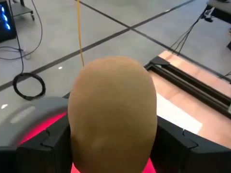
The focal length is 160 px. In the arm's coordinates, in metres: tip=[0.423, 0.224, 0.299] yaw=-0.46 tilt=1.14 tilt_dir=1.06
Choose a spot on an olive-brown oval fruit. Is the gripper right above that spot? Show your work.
Olive-brown oval fruit: at (113, 113)
Going straight down, the gripper lands at: (108, 115)
Offset right in the picture ≈ -0.005 m (as if seen from straight overhead; perspective puts the point's pixel right of the landing spot)
Offset up in the picture ≈ -0.021 m
Picture right, in the arm's axes = (cos(yaw), sin(yaw)) = (cos(-0.46), sin(-0.46)) = (0.896, -0.444)
Picture up, in the arm's axes = (-sin(yaw), cos(yaw)) = (0.444, 0.896)
Move = offset right × picture right + offset up × picture up = -0.005 × (0.896, -0.444) + (-0.021) × (0.444, 0.896) = (-0.014, -0.017) m
New position = tip + move = (0.423, 0.224) + (-0.014, -0.017) = (0.409, 0.207) m
Length of the move = √((-0.014)² + (-0.017)²) = 0.022 m
Lined up (within 0.02 m)? 0.022 ≥ 0.02, so no
